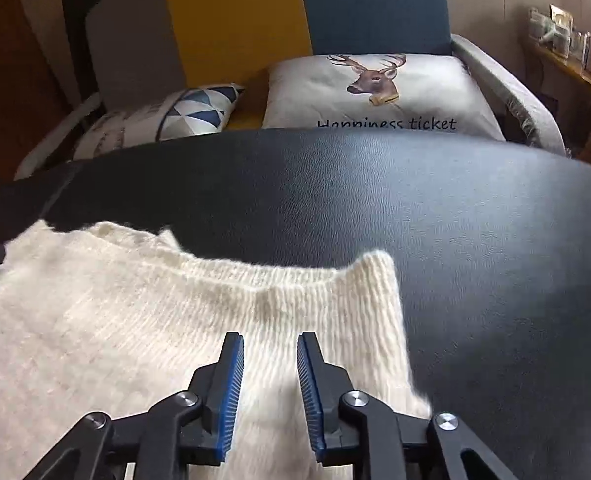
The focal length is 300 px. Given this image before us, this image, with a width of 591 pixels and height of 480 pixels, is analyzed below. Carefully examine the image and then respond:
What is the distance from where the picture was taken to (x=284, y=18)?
617 mm

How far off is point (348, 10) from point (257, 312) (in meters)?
0.747

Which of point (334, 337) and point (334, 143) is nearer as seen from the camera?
point (334, 337)

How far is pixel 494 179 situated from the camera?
24.9cm

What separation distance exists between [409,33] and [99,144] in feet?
2.754

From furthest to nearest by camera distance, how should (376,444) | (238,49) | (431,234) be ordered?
1. (238,49)
2. (431,234)
3. (376,444)

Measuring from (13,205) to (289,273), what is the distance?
1.987 feet

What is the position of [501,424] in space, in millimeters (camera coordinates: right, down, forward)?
(127, 107, 125)

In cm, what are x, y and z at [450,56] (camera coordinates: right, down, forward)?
(39.2, -45.3, 57.8)

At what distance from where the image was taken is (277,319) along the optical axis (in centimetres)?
17.3

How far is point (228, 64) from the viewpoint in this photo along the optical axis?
0.721 meters

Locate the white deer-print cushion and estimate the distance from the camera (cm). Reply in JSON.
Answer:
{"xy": [380, 94], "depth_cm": 52.9}

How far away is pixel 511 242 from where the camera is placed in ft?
0.665

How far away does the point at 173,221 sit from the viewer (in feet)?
0.908

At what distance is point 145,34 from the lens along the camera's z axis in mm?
667

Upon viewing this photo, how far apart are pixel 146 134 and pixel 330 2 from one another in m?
0.555

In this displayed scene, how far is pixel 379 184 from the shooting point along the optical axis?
263mm

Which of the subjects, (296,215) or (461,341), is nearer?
(461,341)
